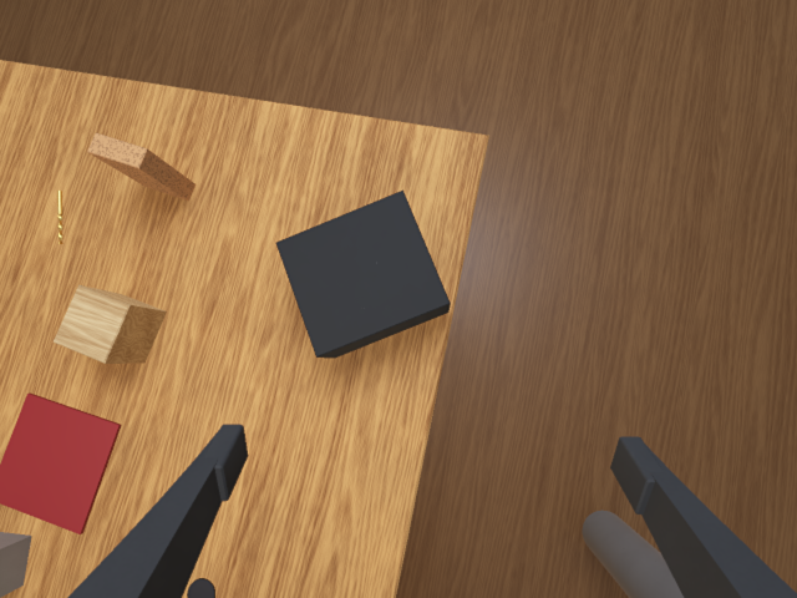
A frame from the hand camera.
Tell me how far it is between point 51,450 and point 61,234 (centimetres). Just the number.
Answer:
20.8
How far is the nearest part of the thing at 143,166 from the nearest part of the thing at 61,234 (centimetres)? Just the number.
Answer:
8.8
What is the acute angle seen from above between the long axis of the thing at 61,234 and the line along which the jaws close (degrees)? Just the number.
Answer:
80
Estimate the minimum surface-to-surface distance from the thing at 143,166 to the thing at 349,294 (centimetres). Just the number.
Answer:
13.0
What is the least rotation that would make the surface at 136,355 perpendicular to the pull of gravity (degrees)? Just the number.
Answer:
90
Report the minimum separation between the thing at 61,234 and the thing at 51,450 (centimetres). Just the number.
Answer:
14.7
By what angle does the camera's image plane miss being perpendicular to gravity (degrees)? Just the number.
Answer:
10
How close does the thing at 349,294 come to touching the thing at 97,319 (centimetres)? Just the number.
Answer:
13.7
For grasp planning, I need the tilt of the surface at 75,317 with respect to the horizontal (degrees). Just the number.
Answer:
0
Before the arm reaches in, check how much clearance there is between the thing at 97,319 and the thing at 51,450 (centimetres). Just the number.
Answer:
5.9
